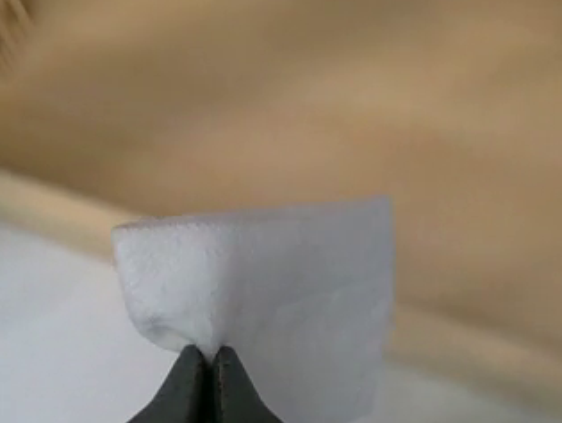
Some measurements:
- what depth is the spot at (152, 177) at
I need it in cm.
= 41.5
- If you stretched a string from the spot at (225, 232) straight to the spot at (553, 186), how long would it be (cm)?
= 28.8
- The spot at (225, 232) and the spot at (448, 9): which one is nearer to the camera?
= spot at (225, 232)
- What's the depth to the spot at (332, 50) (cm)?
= 44.5
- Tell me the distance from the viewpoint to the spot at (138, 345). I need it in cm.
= 37.4
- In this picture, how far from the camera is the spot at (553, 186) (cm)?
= 39.4
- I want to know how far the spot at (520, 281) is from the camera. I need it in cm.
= 37.2
